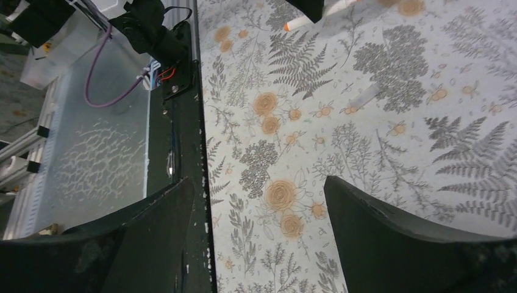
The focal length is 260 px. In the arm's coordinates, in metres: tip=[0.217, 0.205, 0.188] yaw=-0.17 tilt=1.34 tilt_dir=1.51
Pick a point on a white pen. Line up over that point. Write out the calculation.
White pen: at (293, 25)
Where the gripper would land: (333, 227)
Error right in the image ≈ -0.023 m
Error up in the image ≈ 0.326 m
Image right, in the arm's axes = (cos(yaw), sin(yaw)) = (cos(-0.17), sin(-0.17)) = (0.986, -0.169)
Image up, in the arm's axes = (-sin(yaw), cos(yaw)) = (0.169, 0.986)
Move = error right × image right + error up × image up = -0.023 × (0.986, -0.169) + 0.326 × (0.169, 0.986) = (0.032, 0.325) m
Goal = tip + move = (0.217, 0.205) + (0.032, 0.325) = (0.249, 0.530) m
Distance to move = √(0.032² + 0.325²) = 0.327 m
Lined up already (within 0.02 m)? 0.327 ≥ 0.02, so no
